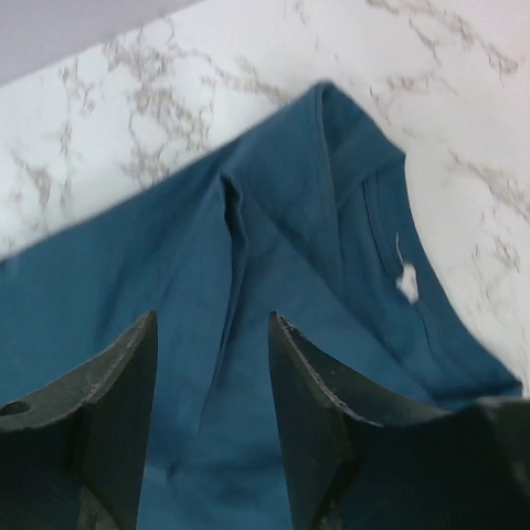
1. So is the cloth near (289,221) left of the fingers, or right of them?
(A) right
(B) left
A
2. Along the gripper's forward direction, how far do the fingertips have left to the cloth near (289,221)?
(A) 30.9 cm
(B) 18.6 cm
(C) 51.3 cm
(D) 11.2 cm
D
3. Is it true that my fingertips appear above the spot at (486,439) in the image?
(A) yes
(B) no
A
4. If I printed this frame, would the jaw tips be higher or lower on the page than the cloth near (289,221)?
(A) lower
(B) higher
A
